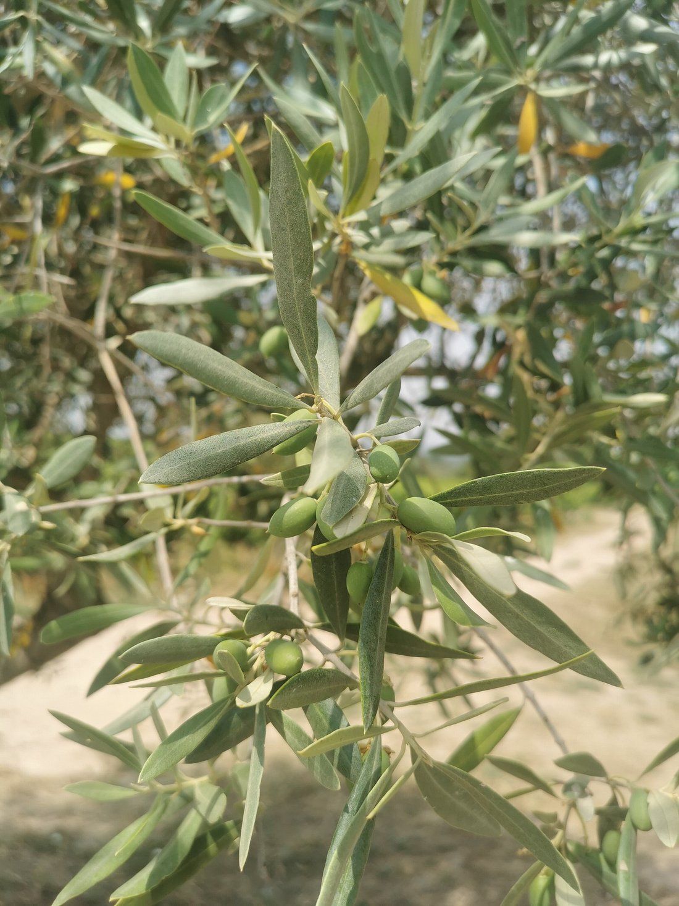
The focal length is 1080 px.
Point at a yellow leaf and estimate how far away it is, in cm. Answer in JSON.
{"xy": [408, 297], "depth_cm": 39.4}
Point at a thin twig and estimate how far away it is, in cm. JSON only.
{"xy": [147, 493], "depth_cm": 40.3}
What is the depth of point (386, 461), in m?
0.272
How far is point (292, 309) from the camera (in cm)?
28.2
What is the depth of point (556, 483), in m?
0.271
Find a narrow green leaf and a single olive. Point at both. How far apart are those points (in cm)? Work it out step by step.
Narrow green leaf: at (292, 254), depth: about 27.9 cm
Single olive: at (426, 515), depth: about 27.0 cm
Offset in the image plane: about 7.5 cm
Depth offset = 27.9 - 27.0 = 0.9 cm
Distance = sqrt(offset in the image plane^2 + depth offset^2) = sqrt(7.5^2 + 0.9^2) = 7.6 cm
